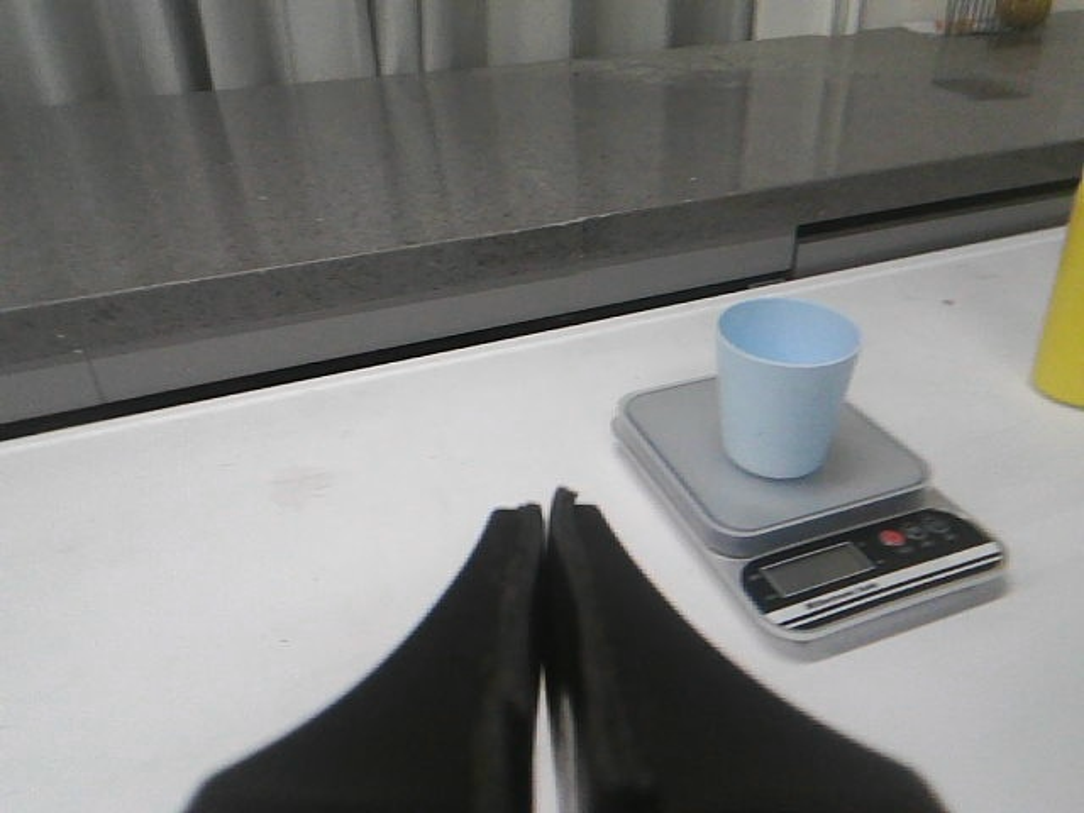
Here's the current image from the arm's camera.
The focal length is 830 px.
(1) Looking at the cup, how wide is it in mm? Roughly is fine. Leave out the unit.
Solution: 66
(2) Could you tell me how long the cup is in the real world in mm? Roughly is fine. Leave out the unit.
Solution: 102
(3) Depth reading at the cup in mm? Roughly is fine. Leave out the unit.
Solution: 429
